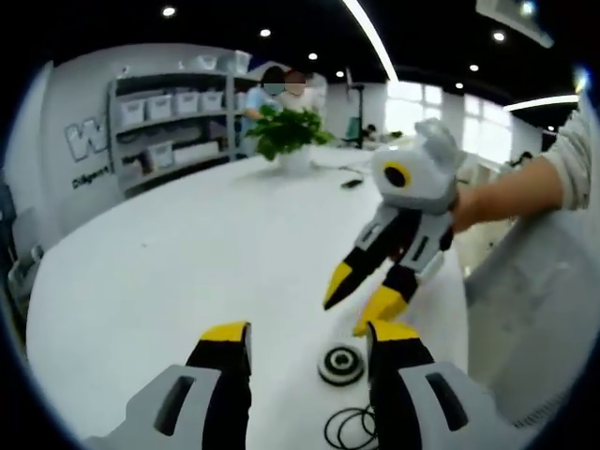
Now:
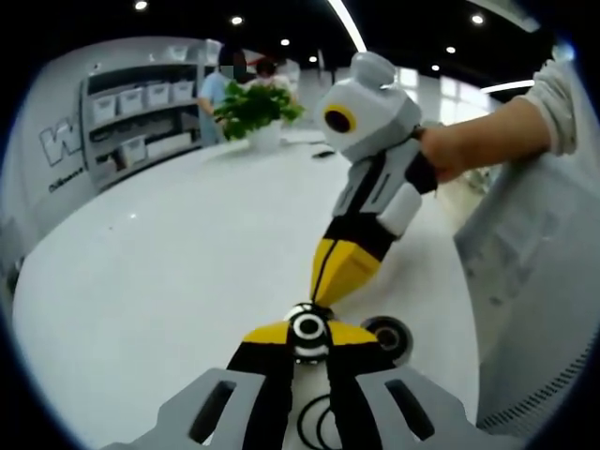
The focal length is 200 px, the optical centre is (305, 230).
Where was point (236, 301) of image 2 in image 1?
[279, 334]
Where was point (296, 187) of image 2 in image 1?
[328, 221]
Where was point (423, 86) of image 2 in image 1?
[447, 104]
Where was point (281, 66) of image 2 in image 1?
[309, 79]
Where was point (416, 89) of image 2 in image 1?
[441, 107]
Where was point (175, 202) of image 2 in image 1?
[212, 226]
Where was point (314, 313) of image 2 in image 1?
[348, 350]
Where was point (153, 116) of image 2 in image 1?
[181, 123]
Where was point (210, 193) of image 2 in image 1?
[246, 220]
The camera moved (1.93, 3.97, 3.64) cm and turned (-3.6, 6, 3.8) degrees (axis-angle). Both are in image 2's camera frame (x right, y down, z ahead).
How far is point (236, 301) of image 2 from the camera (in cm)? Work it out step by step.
Match in image 1: (279, 334)
Lens distortion: too large to triangulate
Depth ≈ 16.2 cm
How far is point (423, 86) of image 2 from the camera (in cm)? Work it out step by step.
Match in image 1: (447, 104)
Lens distortion: too large to triangulate
Depth ≈ 334.9 cm
